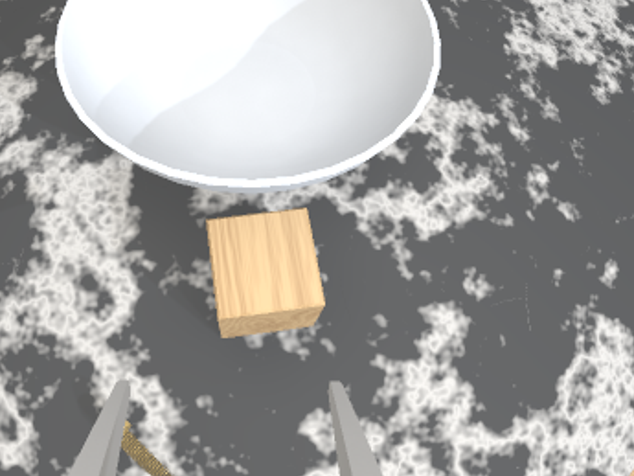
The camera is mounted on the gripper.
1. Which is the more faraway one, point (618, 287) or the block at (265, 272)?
I'd go with point (618, 287).
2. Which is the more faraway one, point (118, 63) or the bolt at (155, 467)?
I'd go with point (118, 63).
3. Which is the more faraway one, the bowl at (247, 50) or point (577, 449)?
I'd go with the bowl at (247, 50).
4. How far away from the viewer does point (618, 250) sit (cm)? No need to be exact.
Estimated at 26 cm.
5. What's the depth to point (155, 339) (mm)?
The camera is 213 mm from point (155, 339).
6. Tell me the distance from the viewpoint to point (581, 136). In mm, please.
I'd say 285 mm.
